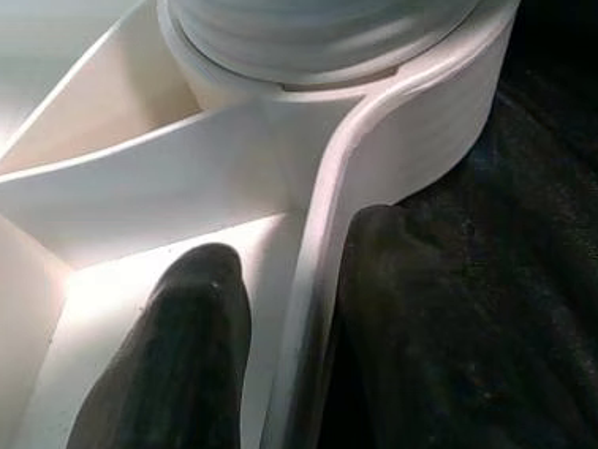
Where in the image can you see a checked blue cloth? I can't spot any checked blue cloth.
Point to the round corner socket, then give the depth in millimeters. (412, 120), 99 mm
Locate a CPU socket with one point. I'd need a view that shows the CPU socket, and this one doesn't.
